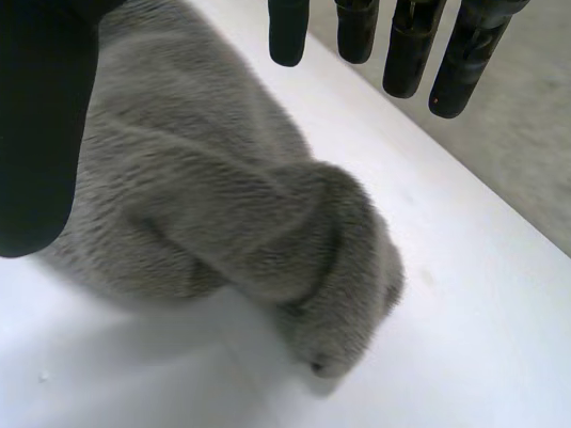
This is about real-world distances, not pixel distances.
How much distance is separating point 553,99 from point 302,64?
34.3 cm

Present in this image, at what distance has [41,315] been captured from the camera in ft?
0.551

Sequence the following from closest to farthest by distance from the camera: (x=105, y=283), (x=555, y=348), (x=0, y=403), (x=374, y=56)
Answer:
(x=0, y=403), (x=105, y=283), (x=555, y=348), (x=374, y=56)

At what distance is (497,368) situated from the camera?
303 millimetres

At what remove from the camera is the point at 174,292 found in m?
0.200

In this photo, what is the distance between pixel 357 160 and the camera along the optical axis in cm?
45.6

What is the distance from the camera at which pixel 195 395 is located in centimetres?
17.7

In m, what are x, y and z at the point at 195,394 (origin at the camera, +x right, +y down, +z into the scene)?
(-0.038, 0.077, 0.178)

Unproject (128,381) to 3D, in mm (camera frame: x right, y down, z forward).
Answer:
(-63, 68, 168)

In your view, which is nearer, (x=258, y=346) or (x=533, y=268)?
(x=258, y=346)

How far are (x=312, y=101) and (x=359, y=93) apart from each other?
159mm

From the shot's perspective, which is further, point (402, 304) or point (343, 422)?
point (402, 304)

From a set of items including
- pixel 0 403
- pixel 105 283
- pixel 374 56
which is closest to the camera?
pixel 0 403

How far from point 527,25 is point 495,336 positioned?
0.451 metres

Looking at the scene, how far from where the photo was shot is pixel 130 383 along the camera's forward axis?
0.167 metres

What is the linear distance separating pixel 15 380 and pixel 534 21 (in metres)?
0.674

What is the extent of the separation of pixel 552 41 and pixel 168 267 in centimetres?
59.6

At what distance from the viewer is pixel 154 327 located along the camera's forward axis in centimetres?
18.8

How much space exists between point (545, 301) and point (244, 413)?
1.242ft

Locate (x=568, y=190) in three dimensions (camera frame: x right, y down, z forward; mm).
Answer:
(377, -31, 567)

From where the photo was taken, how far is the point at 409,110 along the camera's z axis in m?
0.691

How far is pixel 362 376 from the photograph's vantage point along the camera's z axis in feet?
0.758
